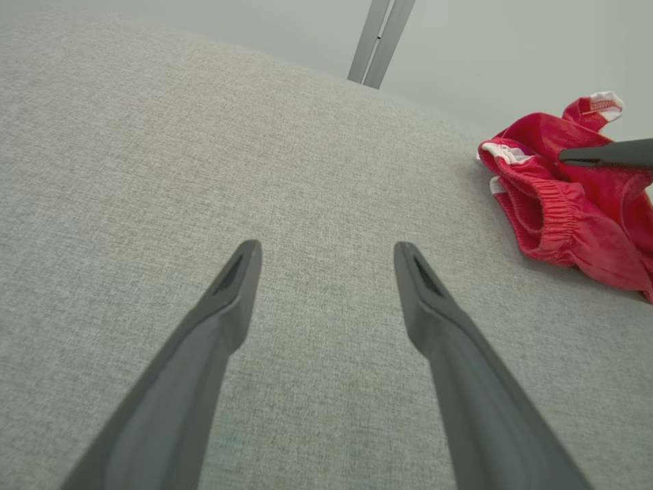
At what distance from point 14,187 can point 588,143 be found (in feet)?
1.189

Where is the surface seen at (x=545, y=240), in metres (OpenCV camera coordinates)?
(0.142, -0.003, 0.216)

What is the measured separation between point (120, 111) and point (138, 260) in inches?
5.08

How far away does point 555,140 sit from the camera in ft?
0.814

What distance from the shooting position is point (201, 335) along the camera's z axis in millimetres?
69

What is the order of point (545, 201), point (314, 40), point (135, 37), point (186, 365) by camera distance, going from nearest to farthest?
point (186, 365)
point (545, 201)
point (135, 37)
point (314, 40)

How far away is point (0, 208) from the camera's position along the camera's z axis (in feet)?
0.506

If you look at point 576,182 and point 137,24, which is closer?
point 576,182

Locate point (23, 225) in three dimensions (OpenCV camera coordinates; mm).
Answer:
(-148, -9, 153)

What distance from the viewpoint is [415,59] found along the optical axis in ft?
2.202

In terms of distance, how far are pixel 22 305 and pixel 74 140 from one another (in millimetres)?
111

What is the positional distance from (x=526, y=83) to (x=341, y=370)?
79.3 cm

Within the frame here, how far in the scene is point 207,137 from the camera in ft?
0.746

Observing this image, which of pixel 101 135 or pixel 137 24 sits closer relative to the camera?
pixel 101 135

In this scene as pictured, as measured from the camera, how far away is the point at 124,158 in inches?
7.65

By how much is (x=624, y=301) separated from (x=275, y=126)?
0.295 m

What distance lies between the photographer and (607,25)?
0.604 metres

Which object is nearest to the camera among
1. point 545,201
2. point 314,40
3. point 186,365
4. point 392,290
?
point 186,365

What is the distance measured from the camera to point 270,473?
12.8 centimetres

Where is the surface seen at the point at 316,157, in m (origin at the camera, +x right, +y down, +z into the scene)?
(-0.007, -0.066, 0.247)

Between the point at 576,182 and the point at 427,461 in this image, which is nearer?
the point at 427,461

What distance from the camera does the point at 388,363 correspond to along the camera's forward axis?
0.165 meters

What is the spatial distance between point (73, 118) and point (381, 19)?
612 millimetres
